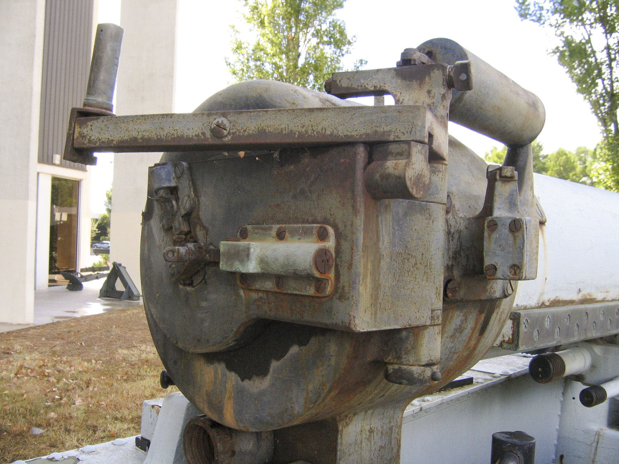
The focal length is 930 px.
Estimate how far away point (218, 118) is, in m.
1.207
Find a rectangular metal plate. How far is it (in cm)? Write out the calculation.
Pixel: (258, 129)
Opposite edges: (76, 135), (441, 126)
Span in pixels = sqrt((441 - 76)^2 + (135 - 126)^2) = 365 px
Actual span ≈ 47.3 cm
Distance from the camera = focal length * actual span / span in pixels = 930 * 47.3 / 365 = 120.5 cm
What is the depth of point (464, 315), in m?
1.290
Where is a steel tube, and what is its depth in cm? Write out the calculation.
Pixel: (489, 97)
Opposite edges: (423, 42), (535, 137)
Span in pixels = sqrt((535 - 423)^2 + (137 - 42)^2) = 147 px
Actual span ≈ 20.5 cm
Distance from the camera = focal length * actual span / span in pixels = 930 * 20.5 / 147 = 129.7 cm
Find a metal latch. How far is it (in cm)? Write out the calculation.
Pixel: (282, 258)
Opposite edges: (220, 253), (334, 262)
Span in pixels = sqrt((334 - 220)^2 + (262 - 253)^2) = 114 px
Actual span ≈ 14.8 cm
Distance from the camera = focal length * actual span / span in pixels = 930 * 14.8 / 114 = 120.7 cm
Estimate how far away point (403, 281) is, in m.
1.205
